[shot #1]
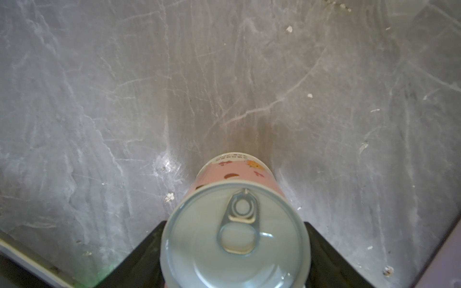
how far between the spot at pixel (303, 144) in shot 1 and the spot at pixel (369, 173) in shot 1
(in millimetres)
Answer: Close to 61 mm.
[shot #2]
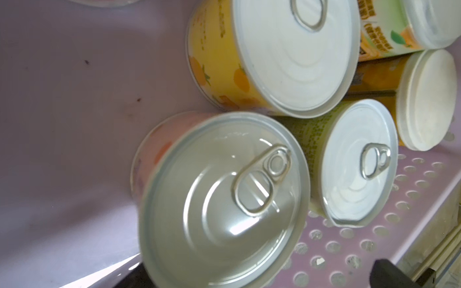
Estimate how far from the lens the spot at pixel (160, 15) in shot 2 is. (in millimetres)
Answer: Its depth is about 127 mm.
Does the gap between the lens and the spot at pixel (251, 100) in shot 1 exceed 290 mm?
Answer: No
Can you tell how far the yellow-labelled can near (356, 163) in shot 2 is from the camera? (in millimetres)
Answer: Close to 121 mm.
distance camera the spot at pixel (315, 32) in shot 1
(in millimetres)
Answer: It's about 124 mm away.
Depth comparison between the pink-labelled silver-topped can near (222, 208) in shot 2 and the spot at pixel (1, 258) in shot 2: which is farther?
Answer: That's the spot at pixel (1, 258) in shot 2.
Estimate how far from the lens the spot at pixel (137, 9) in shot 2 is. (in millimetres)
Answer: Close to 122 mm.
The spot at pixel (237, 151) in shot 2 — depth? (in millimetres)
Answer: 89 mm from the camera.
